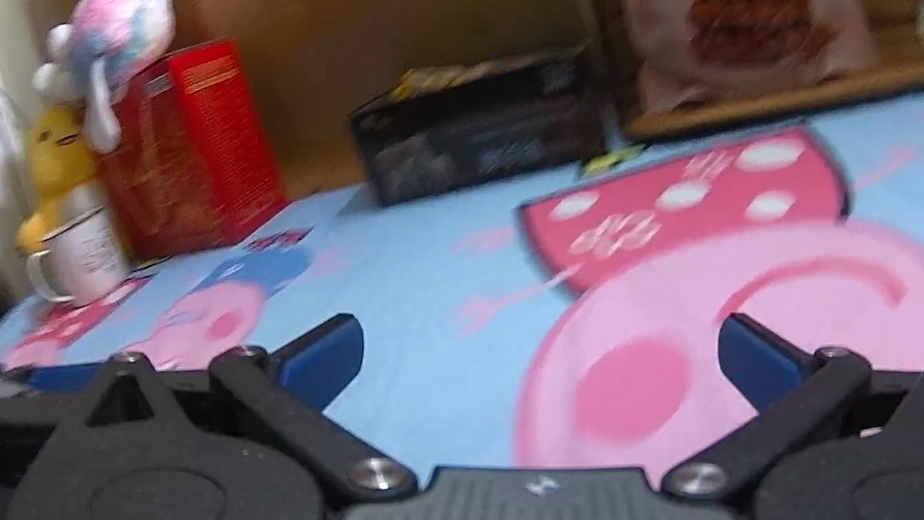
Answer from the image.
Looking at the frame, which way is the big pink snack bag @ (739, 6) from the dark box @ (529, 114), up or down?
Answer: Up
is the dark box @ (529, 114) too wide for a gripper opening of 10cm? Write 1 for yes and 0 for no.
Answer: 0
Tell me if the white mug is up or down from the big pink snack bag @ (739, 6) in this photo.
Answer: Down
